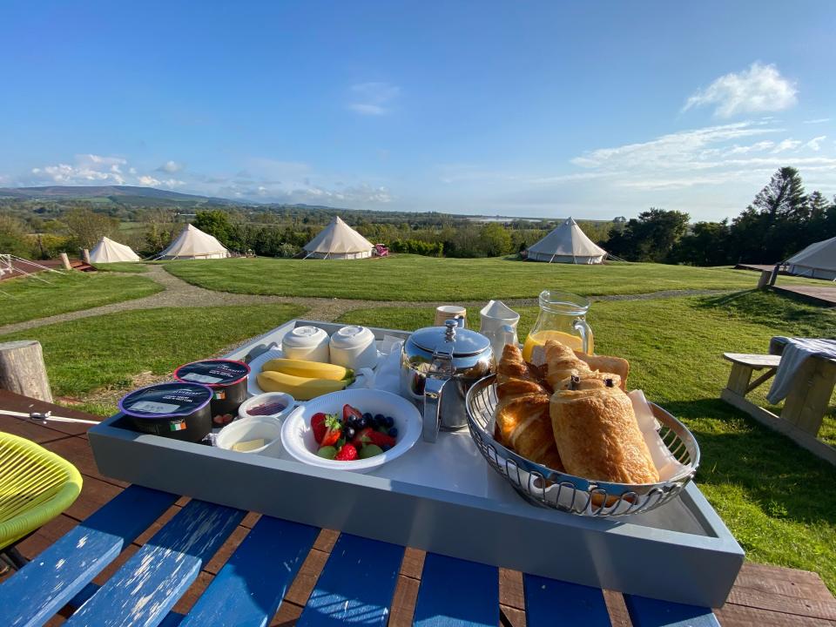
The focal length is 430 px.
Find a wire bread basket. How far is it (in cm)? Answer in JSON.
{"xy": [576, 486], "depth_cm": 33.3}
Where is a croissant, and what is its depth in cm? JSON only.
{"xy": [524, 411], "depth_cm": 40.4}
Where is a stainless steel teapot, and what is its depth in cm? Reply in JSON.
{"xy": [443, 373], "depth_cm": 48.3}
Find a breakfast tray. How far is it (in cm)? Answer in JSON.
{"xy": [443, 509], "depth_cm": 37.0}
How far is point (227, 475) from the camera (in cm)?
41.7
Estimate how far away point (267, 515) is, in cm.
42.3
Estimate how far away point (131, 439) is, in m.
0.439
